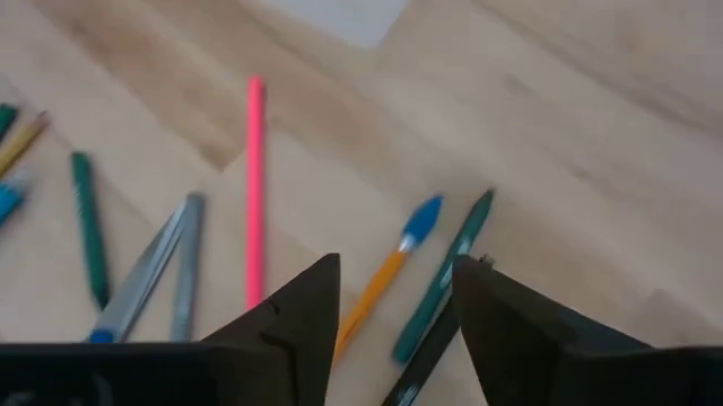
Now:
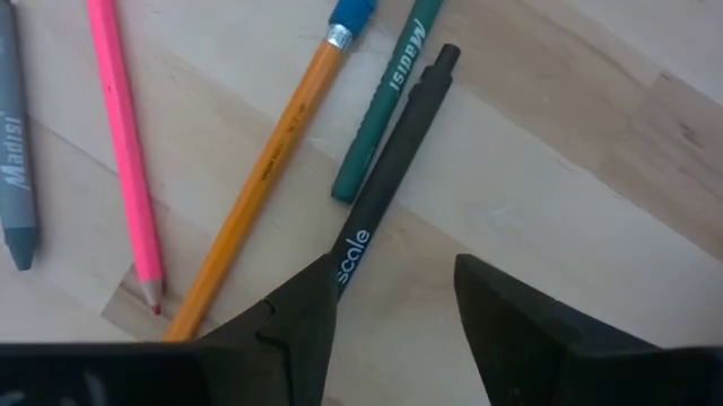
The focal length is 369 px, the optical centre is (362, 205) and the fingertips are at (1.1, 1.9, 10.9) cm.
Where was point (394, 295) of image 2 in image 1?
out of view
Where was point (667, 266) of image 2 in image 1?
out of view
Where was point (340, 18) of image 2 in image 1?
[410, 228]
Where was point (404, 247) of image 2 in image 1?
[445, 400]
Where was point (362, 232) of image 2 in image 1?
[412, 387]
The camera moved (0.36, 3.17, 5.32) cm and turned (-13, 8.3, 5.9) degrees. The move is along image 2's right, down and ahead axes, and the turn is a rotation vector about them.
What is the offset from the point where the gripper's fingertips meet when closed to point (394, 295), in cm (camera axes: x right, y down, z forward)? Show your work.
In image 1: out of view, so can't triangulate
Depth ≈ 12.3 cm
Right of the camera = (x − centre x) × depth / focal length = (394 − 362) × 12.3 / 369 = 1.1 cm
Down from the camera = (y − centre y) × depth / focal length = (295 − 205) × 12.3 / 369 = 3.0 cm
Offset = (right, down, depth) − fingertips = (1.1, 3.0, 12.3) − (1.1, 1.9, 10.9) = (0.0, 1.1, 1.4) cm
If I closed now, would that point be between the fingertips? maybe
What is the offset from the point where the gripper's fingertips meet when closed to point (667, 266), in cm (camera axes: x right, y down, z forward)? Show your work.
In image 1: out of view, so can't triangulate
Depth ≈ 12.3 cm
Right of the camera = (x − centre x) × depth / focal length = (667 − 362) × 12.3 / 369 = 10.2 cm
Down from the camera = (y − centre y) × depth / focal length = (266 − 205) × 12.3 / 369 = 2.0 cm
Offset = (right, down, depth) − fingertips = (10.2, 2.0, 12.3) − (1.1, 1.9, 10.9) = (9.1, 0.1, 1.4) cm
If I closed now, would that point be between the fingertips? no
